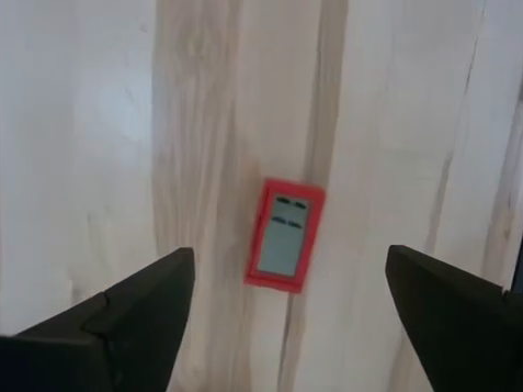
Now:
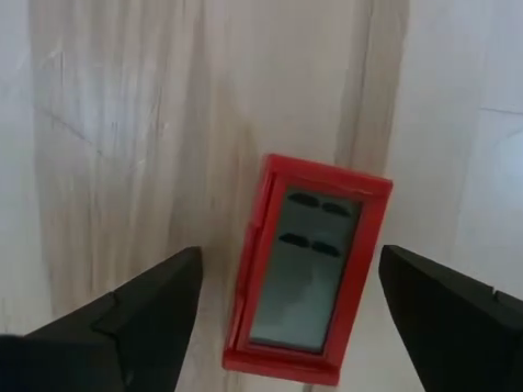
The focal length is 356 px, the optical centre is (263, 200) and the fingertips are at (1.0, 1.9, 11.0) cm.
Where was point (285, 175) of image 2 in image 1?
[273, 189]
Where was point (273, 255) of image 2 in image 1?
[268, 228]
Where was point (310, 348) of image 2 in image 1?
[288, 275]
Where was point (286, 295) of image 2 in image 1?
[275, 248]
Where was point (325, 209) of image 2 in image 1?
[293, 204]
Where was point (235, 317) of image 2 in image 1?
[249, 259]
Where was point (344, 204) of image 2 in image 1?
[303, 202]
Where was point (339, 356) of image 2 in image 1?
[302, 279]
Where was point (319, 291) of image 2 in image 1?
[292, 246]
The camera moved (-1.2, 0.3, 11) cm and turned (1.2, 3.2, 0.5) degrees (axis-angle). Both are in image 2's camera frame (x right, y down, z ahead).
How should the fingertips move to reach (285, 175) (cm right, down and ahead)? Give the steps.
Same point in image 1: (273, 189)
Lens distortion: small
Corrected for the turn = (273, 189) rotated by (-1.2, -3.2, -0.5) degrees = (253, 196)
Disparity in x = 253 − 285 = -32 px
Pixels from centre = 253 − 263 = -10 px
Depth = (focal length × move right − pixels from centre × move ahead) / disparity = (356 × (-1.2) − (-10) × 11) / (-32) = (-427.2 − (-110)) / (-32) = -317.2 / (-32) = 9.9 cm
Right of the camera = (x − centre x) × depth / focal length = (285 − 263) × 9.9 / 356 = 0.6 cm
Down from the camera = (y − centre y) × depth / focal length = (175 − 200) × 9.9 / 356 = -0.7 cm
Offset = (right, down, depth) − fingertips = (0.6, -0.7, 9.9) − (1.0, 1.9, 11.0) = (-0.4, -2.6, -1.1) cm
If I closed now, would that point be between the fingertips? no
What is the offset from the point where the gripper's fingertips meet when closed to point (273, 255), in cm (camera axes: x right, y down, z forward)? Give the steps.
Same point in image 1: (268, 228)
Lens distortion: small
Corrected for the turn = (268, 228) rotated by (-1.2, -3.2, -0.5) degrees = (248, 236)
Disparity in x = 248 − 273 = -25 px
Pixels from centre = 248 − 263 = -15 px
Depth = (focal length × move right − pixels from centre × move ahead) / disparity = (356 × (-1.2) − (-15) × 11) / (-25) = (-427.2 − (-165)) / (-25) = -262.2 / (-25) = 10.5 cm
Right of the camera = (x − centre x) × depth / focal length = (273 − 263) × 10.5 / 356 = 0.3 cm
Down from the camera = (y − centre y) × depth / focal length = (255 − 200) × 10.5 / 356 = 1.6 cm
Offset = (right, down, depth) − fingertips = (0.3, 1.6, 10.5) − (1.0, 1.9, 11.0) = (-0.7, -0.3, -0.5) cm
If I closed now, would that point be between the fingertips? yes
